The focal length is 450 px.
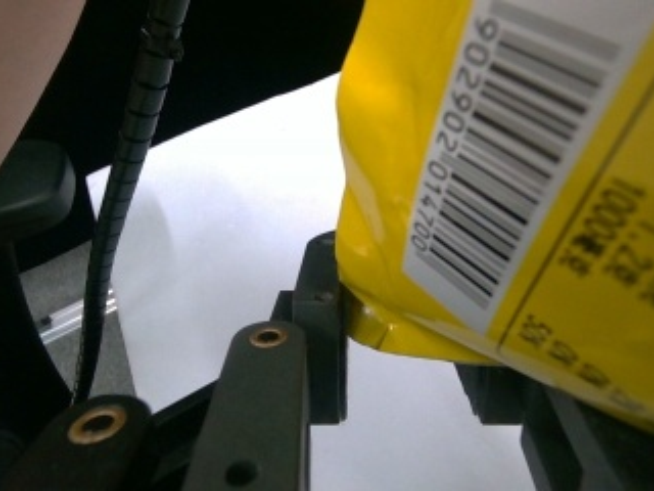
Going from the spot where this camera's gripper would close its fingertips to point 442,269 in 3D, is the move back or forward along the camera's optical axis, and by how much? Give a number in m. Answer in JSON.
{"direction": "back", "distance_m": 0.046}

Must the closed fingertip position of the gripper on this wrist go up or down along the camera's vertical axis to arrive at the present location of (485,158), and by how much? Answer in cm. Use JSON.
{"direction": "up", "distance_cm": 1.7}

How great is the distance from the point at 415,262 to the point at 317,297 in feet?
0.078

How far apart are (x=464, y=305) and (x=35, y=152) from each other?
11.79 inches

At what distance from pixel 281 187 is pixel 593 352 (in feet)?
0.933

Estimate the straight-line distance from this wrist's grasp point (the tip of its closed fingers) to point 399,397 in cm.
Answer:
11.5

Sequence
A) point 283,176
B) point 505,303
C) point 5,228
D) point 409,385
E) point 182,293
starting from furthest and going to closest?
point 283,176 > point 182,293 > point 5,228 > point 409,385 > point 505,303

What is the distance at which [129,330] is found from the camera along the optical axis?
0.267 metres

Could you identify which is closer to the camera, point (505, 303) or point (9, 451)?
point (505, 303)

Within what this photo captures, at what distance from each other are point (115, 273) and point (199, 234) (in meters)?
0.058

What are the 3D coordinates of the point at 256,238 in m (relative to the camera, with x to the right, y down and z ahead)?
(-0.046, -0.005, 0.298)

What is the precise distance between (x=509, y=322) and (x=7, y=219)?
10.29 inches

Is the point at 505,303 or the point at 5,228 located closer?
the point at 505,303

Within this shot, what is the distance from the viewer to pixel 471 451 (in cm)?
18.2

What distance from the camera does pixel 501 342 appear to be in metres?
0.061

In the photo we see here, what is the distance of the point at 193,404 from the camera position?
7.4cm

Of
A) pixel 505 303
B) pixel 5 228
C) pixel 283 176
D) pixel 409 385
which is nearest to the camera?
pixel 505 303

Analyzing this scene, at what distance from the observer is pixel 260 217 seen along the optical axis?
1.021 feet

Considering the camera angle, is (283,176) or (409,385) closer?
(409,385)

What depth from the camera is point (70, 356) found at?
110.7 centimetres

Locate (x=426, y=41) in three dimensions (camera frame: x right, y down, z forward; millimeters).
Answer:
(16, -32, 68)

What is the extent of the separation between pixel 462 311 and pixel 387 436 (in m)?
0.149

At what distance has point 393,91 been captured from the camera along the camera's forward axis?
7.3 cm

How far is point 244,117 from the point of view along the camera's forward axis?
41.0 centimetres

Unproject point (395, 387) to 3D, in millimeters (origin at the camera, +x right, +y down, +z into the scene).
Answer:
(33, 67, 209)

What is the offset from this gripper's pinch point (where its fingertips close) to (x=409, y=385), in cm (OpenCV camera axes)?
(2.2, 6.0, 9.6)

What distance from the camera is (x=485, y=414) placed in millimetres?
86
